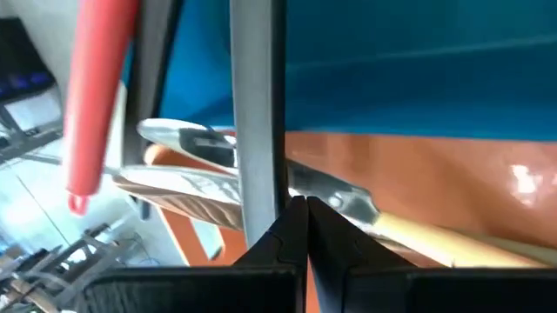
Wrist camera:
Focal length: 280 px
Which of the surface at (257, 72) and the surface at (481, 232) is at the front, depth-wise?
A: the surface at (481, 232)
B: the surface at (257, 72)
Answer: B
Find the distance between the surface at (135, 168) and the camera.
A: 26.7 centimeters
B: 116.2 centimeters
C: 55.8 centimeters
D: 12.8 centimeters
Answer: D
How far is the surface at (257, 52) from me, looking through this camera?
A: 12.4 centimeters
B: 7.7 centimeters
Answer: B
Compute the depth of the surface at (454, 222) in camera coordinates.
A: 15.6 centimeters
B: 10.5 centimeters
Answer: A
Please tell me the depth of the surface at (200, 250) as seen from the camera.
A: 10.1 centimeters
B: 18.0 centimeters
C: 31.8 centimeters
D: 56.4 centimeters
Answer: B
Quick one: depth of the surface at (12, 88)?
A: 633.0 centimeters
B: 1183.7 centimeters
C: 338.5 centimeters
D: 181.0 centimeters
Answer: D
